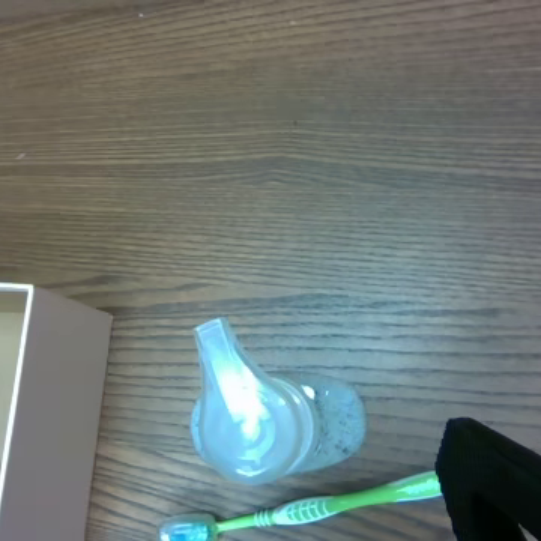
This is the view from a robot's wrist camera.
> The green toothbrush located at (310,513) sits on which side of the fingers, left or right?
Right.
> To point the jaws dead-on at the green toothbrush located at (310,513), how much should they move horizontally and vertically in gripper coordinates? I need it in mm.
Right 65 millimetres; down 182 millimetres.
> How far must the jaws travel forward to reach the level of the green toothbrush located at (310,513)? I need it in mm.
About 131 millimetres.
